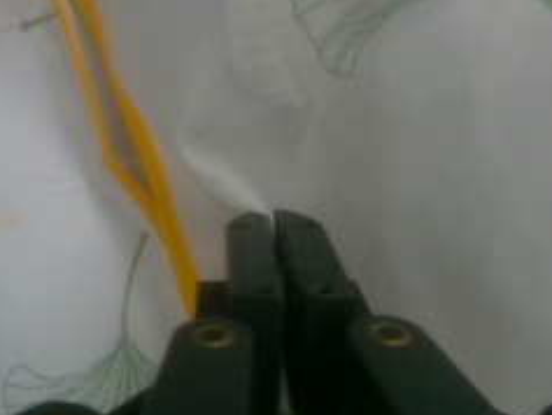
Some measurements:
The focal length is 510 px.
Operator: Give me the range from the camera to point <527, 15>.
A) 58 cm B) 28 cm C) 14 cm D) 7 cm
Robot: C)
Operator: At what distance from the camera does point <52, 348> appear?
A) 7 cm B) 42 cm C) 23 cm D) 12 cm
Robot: D)
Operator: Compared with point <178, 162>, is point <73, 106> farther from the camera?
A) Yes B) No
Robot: A)
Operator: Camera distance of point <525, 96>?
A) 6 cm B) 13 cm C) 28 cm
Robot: B)
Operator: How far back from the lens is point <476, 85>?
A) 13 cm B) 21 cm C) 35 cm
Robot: A)
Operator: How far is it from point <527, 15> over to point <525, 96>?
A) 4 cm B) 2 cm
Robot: B)
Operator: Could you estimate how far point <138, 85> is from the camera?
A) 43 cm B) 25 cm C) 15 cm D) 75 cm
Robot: C)
